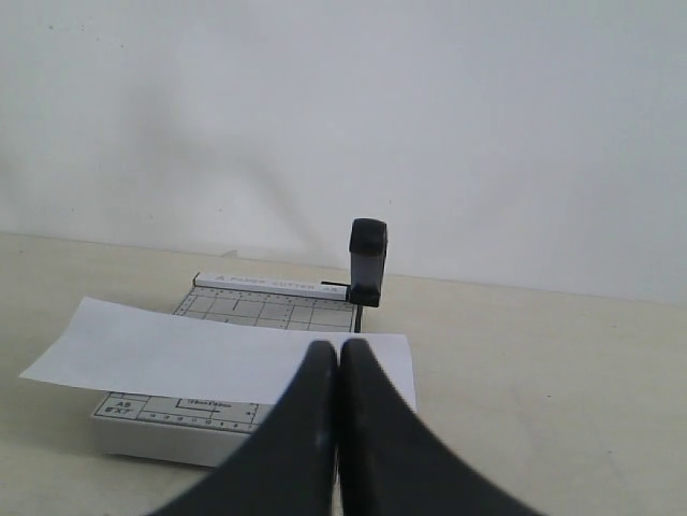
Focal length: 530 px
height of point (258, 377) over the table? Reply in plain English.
Its height is 0.036 meters.

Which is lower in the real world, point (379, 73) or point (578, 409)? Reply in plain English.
Point (578, 409) is lower.

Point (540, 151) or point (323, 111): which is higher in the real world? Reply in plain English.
It's point (323, 111).

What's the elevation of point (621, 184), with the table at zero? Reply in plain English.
Its height is 0.149 meters.

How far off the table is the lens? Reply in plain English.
The camera is at 0.308 meters.

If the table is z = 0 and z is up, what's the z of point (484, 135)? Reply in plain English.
It's 0.193 meters up.

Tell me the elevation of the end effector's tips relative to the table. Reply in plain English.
The drop is 0.233 meters.

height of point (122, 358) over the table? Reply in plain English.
Its height is 0.037 meters.

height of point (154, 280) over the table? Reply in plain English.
Its height is 0.000 meters.

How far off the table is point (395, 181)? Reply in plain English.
Its height is 0.129 meters.

